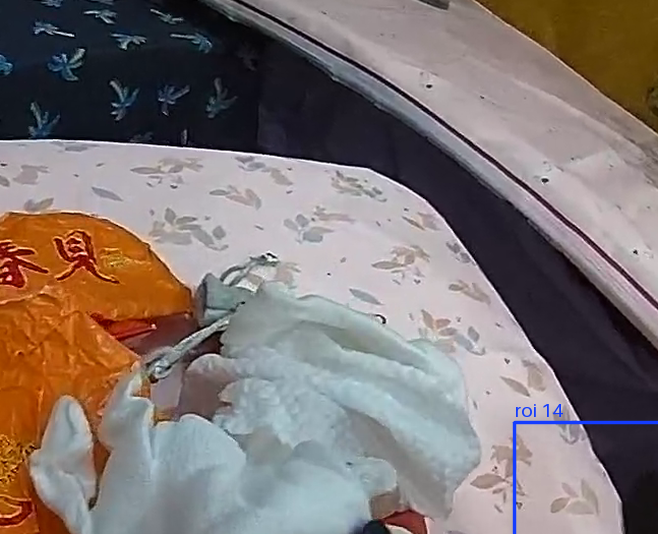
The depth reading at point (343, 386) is 173mm.
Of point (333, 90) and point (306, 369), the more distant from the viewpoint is point (333, 90).
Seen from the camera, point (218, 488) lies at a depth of 113mm.
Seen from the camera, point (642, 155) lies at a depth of 823mm.
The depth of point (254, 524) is 104mm.
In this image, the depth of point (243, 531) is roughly 102mm.
